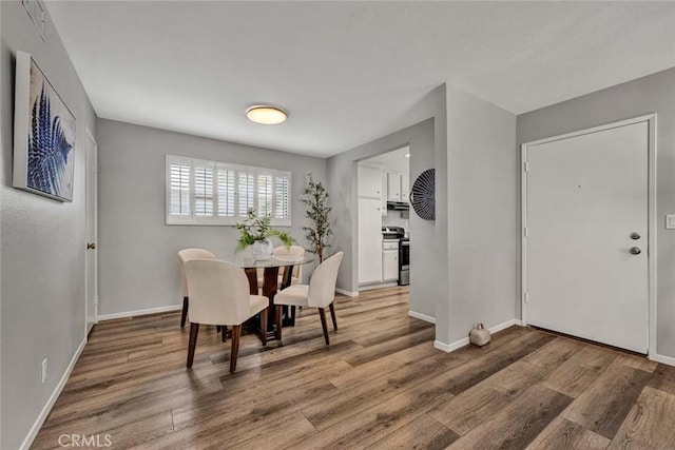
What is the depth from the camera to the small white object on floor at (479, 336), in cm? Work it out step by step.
Edge pixels: (479, 322), (479, 346)
Real span across the line of sight ~ 22.9 cm
Apparent span = 346 - 322 = 24 px
Focal length ~ 280 px
Distance = focal length * real span / apparent span = 280 * 22.9 / 24 = 267.2 cm
